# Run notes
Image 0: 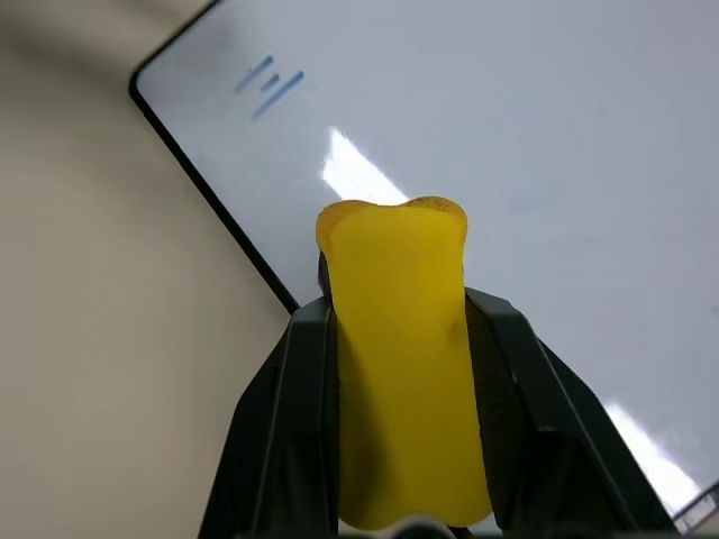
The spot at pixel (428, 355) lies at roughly 87 mm from the camera.
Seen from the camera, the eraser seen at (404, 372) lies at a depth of 86 mm.
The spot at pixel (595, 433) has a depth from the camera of 62 mm.
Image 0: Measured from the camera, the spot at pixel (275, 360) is 75 mm away.
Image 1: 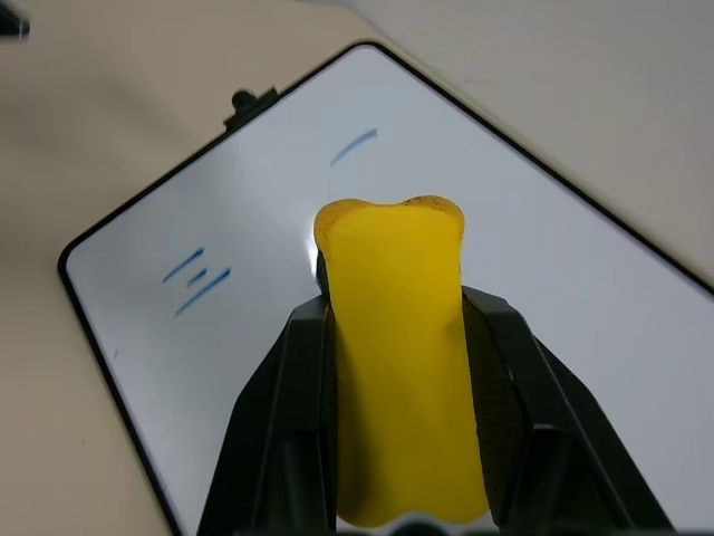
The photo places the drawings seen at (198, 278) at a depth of 194 mm.
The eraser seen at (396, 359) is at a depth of 88 mm.
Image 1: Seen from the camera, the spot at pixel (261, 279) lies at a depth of 189 mm.
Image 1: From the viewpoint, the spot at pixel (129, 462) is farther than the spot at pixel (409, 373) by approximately 81 mm.
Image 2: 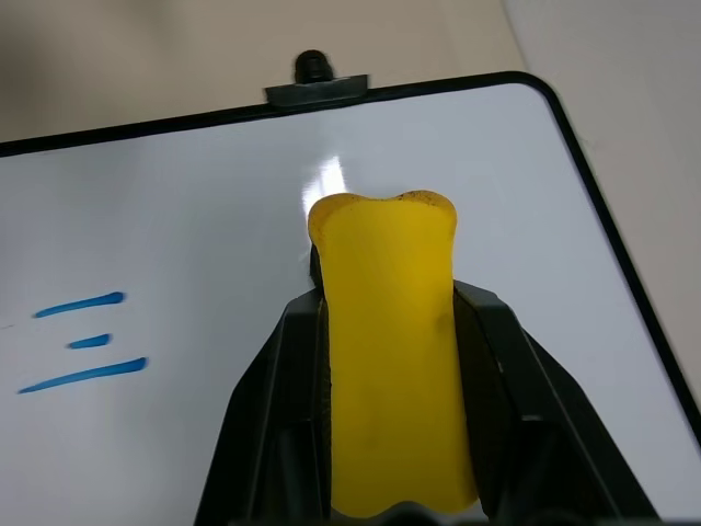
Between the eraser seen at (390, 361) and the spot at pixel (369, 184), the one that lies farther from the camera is the spot at pixel (369, 184).
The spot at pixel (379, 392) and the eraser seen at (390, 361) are 6 mm apart.
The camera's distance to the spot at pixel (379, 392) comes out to 83 mm.
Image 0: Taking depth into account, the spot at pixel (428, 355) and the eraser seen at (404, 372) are 6 mm apart.
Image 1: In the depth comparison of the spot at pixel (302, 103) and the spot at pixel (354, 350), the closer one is the spot at pixel (354, 350).
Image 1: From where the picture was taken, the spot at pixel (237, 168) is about 214 mm away.
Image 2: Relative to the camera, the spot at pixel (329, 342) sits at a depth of 85 mm.
